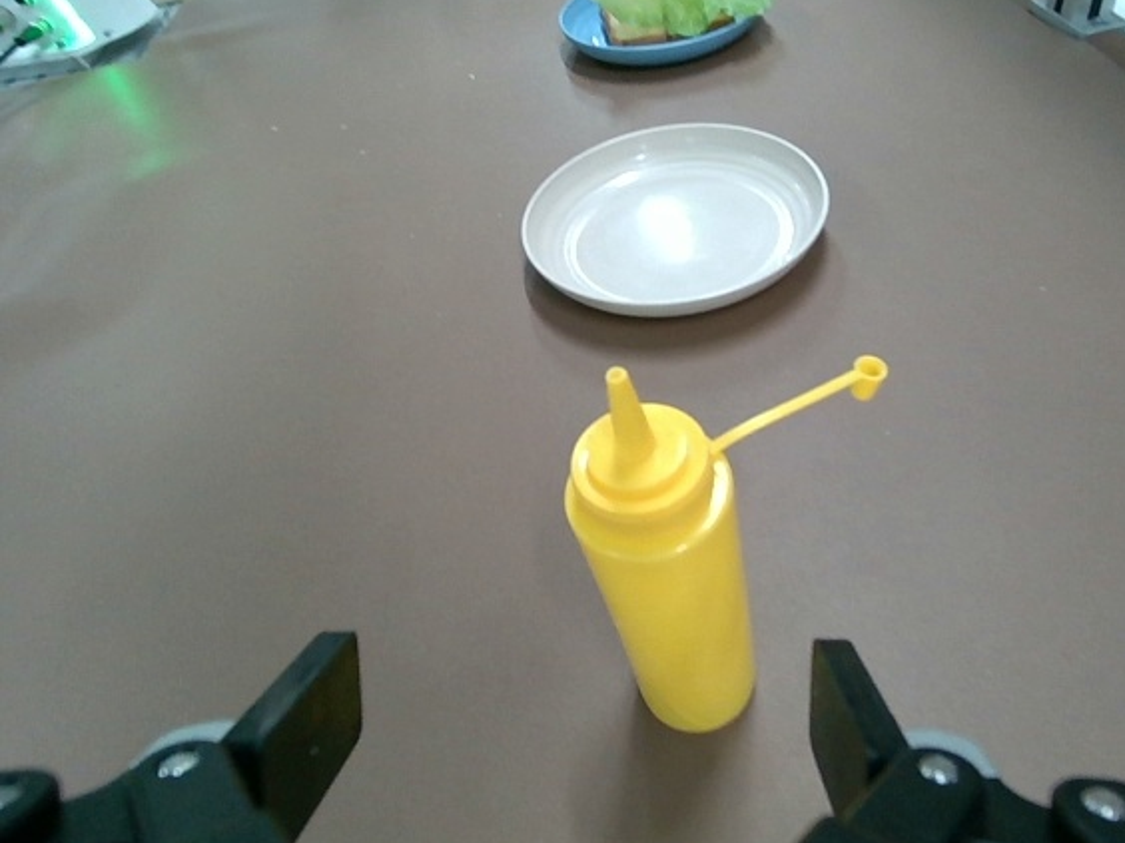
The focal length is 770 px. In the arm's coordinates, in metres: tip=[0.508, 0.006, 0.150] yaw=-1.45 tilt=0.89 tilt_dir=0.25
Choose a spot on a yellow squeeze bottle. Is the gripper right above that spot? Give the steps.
Yellow squeeze bottle: pixel (649, 499)
Spot straight below the gripper: (679, 837)
Gap right in the picture ≈ 0.011 m (measured parallel to the ground, though from here the point appears left of the landing spot)
Gap up in the picture ≈ 0.044 m
Picture right, in the arm's axes = (cos(yaw), sin(yaw)) = (cos(-1.45), sin(-1.45)) = (0.121, -0.993)
Picture up, in the arm's axes = (-sin(yaw), cos(yaw)) = (0.993, 0.121)
Move = gap right × picture right + gap up × picture up = 0.011 × (0.121, -0.993) + 0.044 × (0.993, 0.121) = (0.045, -0.006) m
New position = tip + move = (0.508, 0.006) + (0.045, -0.006) = (0.553, 0.000) m
Length of the move = √(0.045² + (-0.006)²) = 0.045 m
Lined up (within 0.02 m)? 0.045 ≥ 0.02, so no
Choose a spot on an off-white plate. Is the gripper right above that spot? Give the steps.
Off-white plate: pixel (671, 220)
Spot straight below the gripper: (679, 837)
Gap right in the picture ≈ 0.011 m
Gap up in the picture ≈ 0.365 m
Picture right, in the arm's axes = (cos(yaw), sin(yaw)) = (cos(-1.45), sin(-1.45)) = (0.121, -0.993)
Picture up, in the arm's axes = (-sin(yaw), cos(yaw)) = (0.993, 0.121)
Move = gap right × picture right + gap up × picture up = 0.011 × (0.121, -0.993) + 0.365 × (0.993, 0.121) = (0.364, 0.033) m
New position = tip + move = (0.508, 0.006) + (0.364, 0.033) = (0.872, 0.039) m
Length of the move = √(0.364² + 0.033²) = 0.365 m
Lined up (within 0.02 m)? 0.365 ≥ 0.02, so no
